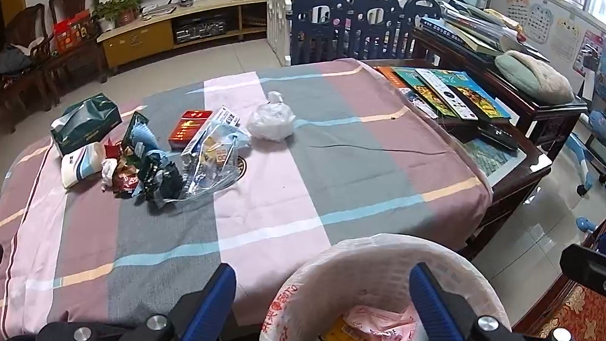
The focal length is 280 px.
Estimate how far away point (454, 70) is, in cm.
76.0
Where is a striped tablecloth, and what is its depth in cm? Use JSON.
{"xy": [259, 184], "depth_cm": 39.1}
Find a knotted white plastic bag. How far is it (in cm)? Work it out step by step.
Pixel: (270, 120)
Opposite edges: (250, 133), (289, 107)
Size in pixels = sqrt((289 - 250)^2 + (133 - 107)^2) = 47 px
True size ≈ 7.4 cm
Depth = focal length * true size / size in pixels = 280 * 7.4 / 47 = 44.1 cm
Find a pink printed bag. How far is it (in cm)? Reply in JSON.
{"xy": [381, 328], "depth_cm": 37.1}
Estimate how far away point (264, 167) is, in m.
0.414
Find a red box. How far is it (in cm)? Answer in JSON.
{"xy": [191, 126], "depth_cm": 44.7}
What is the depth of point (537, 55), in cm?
69.3
